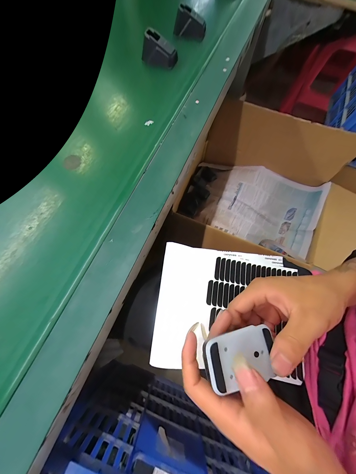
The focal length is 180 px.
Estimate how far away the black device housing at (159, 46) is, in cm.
37.2
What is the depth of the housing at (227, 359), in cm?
16.6
